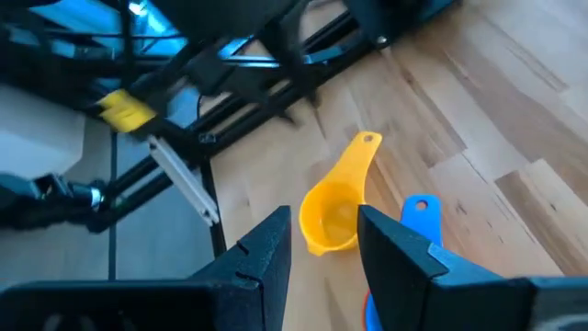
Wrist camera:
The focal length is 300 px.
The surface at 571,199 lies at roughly 10 inches from the camera.
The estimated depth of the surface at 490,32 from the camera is 13 inches.
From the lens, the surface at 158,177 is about 20 inches away.
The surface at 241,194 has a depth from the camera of 17 inches.
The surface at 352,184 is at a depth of 12 inches.
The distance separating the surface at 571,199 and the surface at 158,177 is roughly 21 inches.
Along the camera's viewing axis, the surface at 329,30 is 17 inches out.
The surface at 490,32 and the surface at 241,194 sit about 14 inches from each other.
